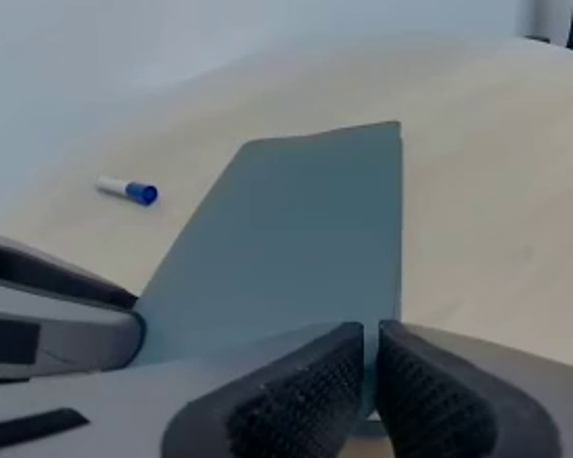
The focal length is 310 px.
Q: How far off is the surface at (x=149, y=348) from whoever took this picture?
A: Around 171 millimeters.
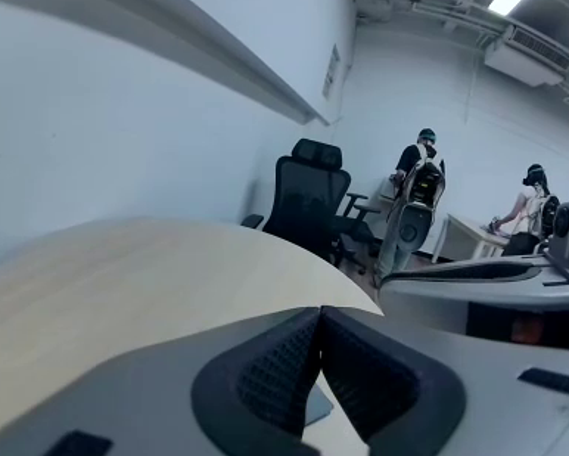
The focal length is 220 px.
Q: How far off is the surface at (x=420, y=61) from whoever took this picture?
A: Around 2205 millimeters.
